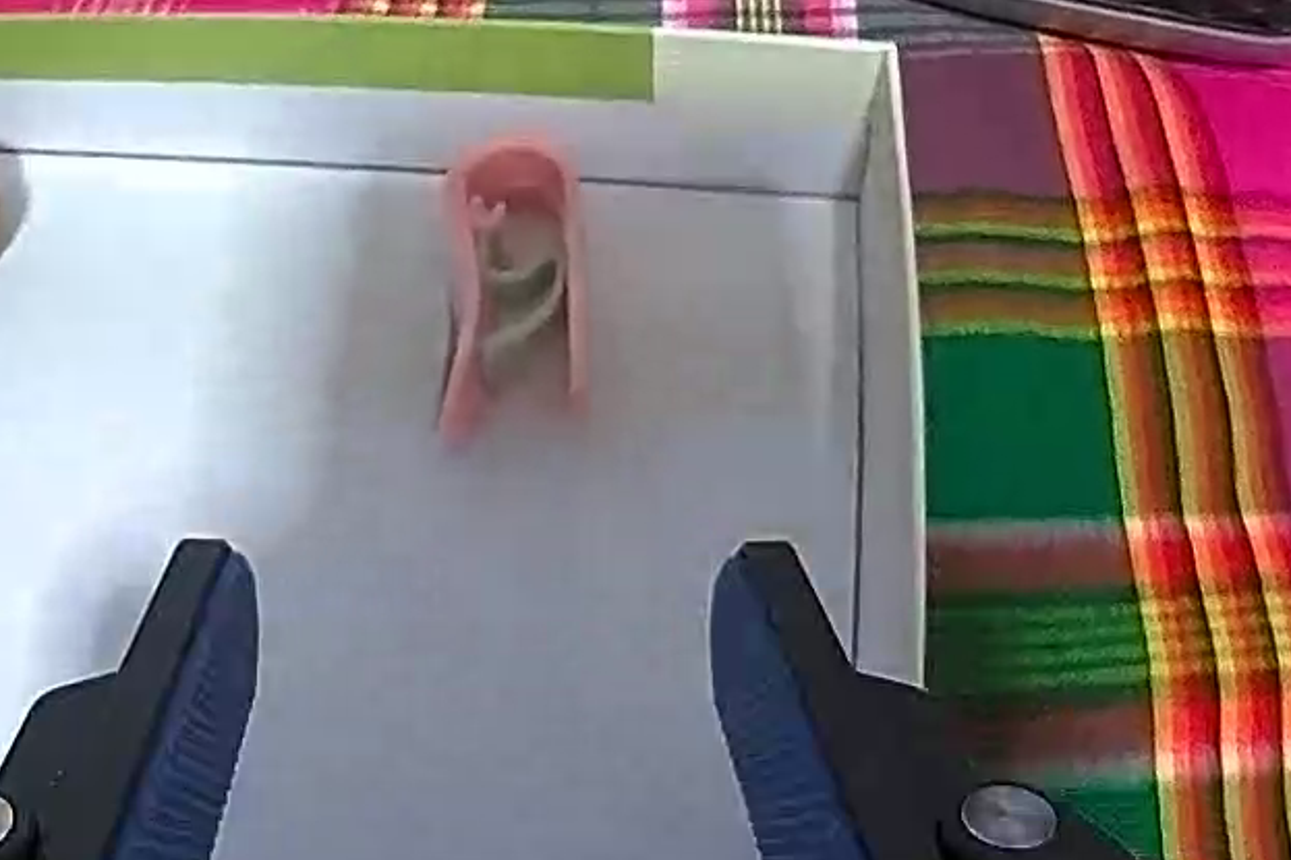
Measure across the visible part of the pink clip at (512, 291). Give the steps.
Physical size: about 3.8 cm
Endpoints: (512, 141), (512, 384)
Size in the image = 384 - 141 = 243 px
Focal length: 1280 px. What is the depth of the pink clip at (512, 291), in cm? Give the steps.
Distance = focal length * physical size / size in the image = 1280 * 3.8 / 243 = 20.0 cm
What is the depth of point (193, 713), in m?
0.094
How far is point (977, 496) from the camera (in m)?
0.175
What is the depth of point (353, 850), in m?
0.153
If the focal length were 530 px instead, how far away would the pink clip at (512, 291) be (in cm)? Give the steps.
Distance = focal length * physical size / size in the image = 530 * 3.8 / 243 = 8.3 cm
